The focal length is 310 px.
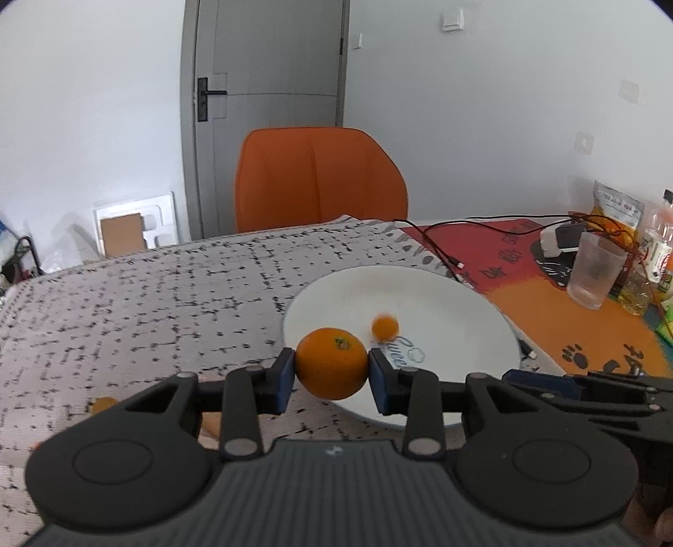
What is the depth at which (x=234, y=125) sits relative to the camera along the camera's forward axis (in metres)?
1.396

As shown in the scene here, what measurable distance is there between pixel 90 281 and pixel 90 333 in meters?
0.133

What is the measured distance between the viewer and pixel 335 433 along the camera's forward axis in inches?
8.01

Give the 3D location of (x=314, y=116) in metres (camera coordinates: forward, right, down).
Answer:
(1.549, -0.108, -0.902)

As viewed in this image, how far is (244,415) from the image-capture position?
0.072 metres

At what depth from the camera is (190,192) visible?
146.4cm

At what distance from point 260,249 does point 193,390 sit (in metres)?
0.372

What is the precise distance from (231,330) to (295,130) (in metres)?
0.632

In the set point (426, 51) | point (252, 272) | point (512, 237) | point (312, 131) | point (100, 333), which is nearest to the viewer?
point (100, 333)

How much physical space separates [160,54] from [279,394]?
66.50 inches

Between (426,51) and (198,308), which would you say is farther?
(426,51)

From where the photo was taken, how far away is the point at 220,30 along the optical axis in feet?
3.584

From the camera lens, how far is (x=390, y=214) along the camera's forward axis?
0.813 meters

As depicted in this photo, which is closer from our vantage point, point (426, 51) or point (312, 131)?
point (312, 131)

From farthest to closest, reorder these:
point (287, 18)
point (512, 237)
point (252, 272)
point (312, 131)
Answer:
point (287, 18) > point (312, 131) > point (512, 237) > point (252, 272)

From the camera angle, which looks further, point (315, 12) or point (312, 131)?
point (315, 12)

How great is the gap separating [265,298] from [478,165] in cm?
86.9

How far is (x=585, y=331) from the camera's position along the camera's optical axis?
31.7 cm

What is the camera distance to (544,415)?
6.1 centimetres

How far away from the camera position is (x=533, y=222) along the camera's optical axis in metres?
0.694

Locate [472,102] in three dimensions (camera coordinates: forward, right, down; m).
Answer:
(0.827, 0.450, -0.583)

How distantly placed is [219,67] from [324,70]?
563mm

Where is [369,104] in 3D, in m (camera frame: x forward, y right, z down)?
(1.350, 0.175, -0.866)
